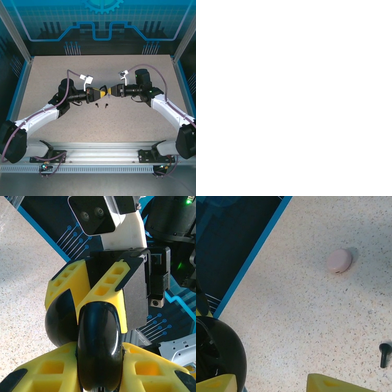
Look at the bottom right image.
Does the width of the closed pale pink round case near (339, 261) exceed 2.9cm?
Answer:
yes
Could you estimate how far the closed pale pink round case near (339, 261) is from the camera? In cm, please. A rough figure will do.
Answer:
37cm
